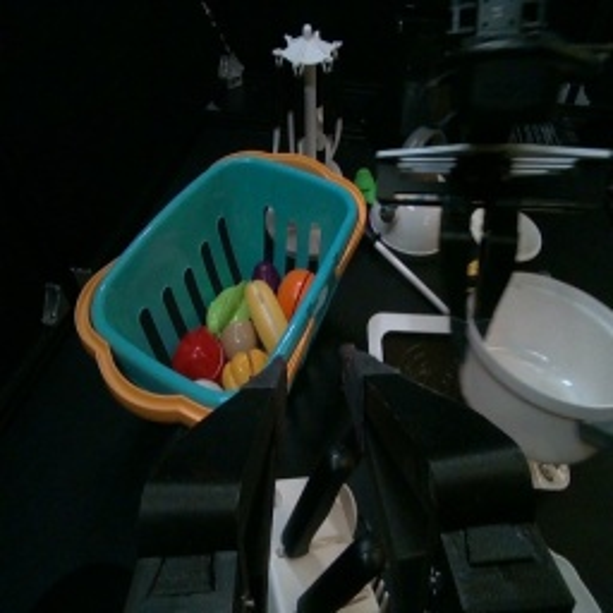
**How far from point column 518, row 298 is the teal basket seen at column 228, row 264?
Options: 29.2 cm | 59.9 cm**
29.2 cm

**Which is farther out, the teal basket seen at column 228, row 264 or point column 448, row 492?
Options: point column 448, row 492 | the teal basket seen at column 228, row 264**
the teal basket seen at column 228, row 264

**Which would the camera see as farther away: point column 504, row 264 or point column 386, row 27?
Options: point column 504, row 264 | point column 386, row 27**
point column 386, row 27

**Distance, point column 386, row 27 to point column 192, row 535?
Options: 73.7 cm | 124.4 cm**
73.7 cm

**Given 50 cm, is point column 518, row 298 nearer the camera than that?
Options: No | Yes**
Yes

